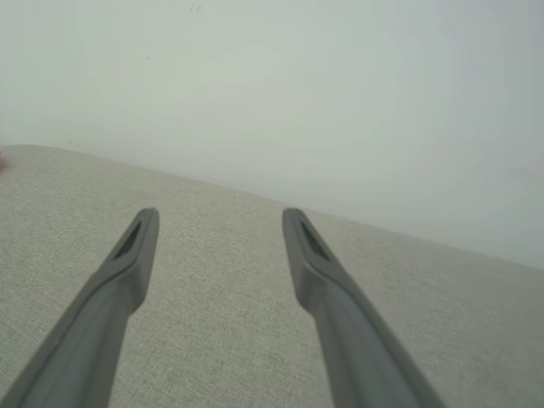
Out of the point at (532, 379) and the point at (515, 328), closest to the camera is the point at (532, 379).
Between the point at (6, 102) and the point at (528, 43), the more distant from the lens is the point at (6, 102).
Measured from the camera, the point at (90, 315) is 64 mm away.
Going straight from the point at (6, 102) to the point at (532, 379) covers 1147 mm.
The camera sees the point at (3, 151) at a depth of 527 mm.
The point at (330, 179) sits 614 mm from the camera.
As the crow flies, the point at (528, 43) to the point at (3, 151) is 872 mm.
